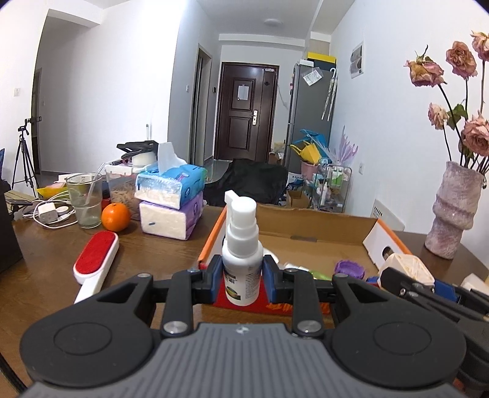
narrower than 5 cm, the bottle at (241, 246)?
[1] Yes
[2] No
[1]
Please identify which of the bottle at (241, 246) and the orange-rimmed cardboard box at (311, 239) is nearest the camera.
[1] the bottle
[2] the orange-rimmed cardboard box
[1]
